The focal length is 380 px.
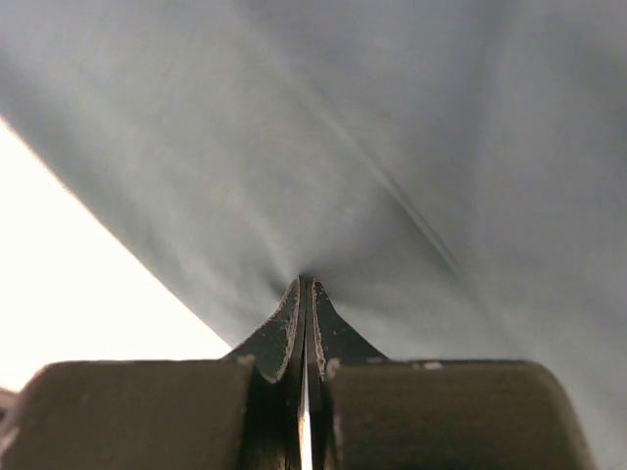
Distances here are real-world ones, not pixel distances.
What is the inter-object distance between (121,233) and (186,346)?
0.061m

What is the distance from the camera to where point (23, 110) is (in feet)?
0.525

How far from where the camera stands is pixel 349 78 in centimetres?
12.0

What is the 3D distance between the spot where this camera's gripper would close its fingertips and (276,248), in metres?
0.020

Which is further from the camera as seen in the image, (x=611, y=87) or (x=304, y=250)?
(x=304, y=250)

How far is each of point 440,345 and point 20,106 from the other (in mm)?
197

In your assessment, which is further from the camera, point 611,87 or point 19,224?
point 19,224

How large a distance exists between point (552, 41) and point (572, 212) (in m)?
0.050

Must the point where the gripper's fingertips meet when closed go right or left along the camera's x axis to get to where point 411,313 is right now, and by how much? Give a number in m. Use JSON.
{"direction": "right", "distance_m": 0.040}

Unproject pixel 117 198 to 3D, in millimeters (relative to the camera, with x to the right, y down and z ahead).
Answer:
(-83, -16, 163)

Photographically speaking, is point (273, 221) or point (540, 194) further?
point (273, 221)

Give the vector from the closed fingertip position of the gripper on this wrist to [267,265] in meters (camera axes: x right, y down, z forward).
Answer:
(-0.016, -0.009, 0.005)

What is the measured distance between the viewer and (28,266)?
0.194 meters

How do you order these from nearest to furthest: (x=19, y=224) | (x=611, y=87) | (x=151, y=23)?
(x=611, y=87) < (x=151, y=23) < (x=19, y=224)

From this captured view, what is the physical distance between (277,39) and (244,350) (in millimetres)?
96

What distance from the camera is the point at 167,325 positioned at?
0.181 metres

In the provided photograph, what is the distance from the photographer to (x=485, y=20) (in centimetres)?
10.5

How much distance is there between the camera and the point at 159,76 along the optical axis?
0.138 m

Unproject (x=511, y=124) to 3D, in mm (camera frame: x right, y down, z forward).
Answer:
(59, -33, 112)

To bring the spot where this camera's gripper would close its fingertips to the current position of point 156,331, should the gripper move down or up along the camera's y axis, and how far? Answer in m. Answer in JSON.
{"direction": "down", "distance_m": 0.026}

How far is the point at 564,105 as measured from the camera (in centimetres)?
10.7

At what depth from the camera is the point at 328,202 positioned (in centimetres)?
13.7

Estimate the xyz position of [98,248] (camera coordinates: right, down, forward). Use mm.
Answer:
(-99, 6, 176)

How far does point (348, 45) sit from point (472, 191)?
60mm

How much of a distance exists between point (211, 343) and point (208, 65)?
0.119 metres

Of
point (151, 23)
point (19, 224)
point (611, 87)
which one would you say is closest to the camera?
point (611, 87)

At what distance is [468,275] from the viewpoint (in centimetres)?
13.2
